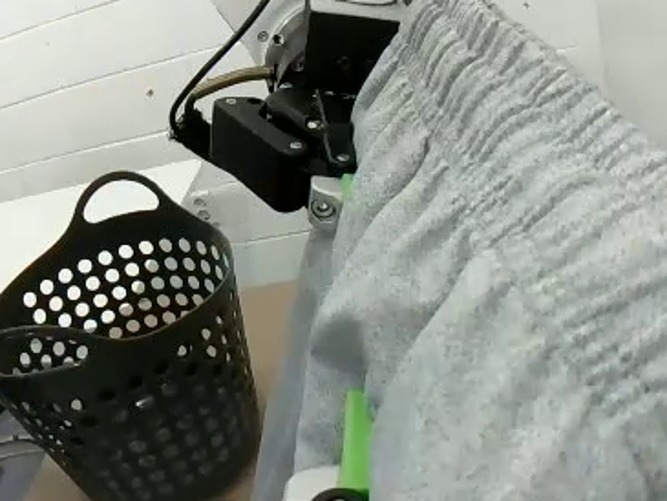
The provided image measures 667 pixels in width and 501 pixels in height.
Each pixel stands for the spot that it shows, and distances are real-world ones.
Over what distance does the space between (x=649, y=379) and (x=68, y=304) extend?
24.69 inches

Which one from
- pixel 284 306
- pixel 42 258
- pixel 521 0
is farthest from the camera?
pixel 521 0

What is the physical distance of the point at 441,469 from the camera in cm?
8.5

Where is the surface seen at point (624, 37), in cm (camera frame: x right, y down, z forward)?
(80.0, -56.4, 162.0)

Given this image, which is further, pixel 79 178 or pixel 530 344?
pixel 79 178

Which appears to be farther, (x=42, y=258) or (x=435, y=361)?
(x=42, y=258)

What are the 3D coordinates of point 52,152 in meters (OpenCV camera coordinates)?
(-0.822, -0.284, 1.802)

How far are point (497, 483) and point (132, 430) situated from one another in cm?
45.1

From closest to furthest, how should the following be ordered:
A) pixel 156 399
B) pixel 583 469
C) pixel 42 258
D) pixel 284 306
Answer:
pixel 583 469
pixel 156 399
pixel 42 258
pixel 284 306

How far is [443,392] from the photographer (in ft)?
0.298

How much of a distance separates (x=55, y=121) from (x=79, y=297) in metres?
1.309

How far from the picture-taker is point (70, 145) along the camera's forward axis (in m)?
1.791

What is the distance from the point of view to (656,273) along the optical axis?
0.080 meters

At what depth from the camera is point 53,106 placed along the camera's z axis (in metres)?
1.737

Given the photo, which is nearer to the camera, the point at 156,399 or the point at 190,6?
the point at 156,399

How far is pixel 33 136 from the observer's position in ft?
5.844

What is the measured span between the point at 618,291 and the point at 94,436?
468 millimetres

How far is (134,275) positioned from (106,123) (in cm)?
122.3

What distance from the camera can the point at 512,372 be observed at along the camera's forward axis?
0.086m

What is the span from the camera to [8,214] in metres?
1.320

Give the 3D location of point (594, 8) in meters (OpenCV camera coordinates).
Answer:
(0.707, -0.631, 1.589)

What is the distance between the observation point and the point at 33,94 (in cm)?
172.1
